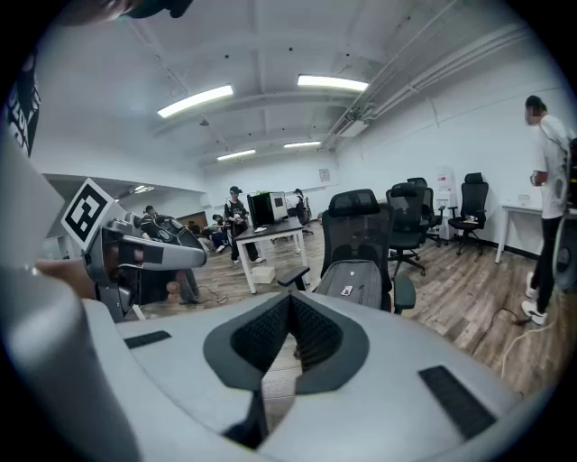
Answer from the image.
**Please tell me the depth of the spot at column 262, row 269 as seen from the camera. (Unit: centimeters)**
203.6 cm

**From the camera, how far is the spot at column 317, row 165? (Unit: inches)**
211.2 in

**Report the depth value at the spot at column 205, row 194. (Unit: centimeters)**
475.9 cm

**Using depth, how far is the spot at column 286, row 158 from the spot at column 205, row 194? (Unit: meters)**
3.508 m

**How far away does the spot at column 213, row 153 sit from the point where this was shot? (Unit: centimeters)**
406.1 cm

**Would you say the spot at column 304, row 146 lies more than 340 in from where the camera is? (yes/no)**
no

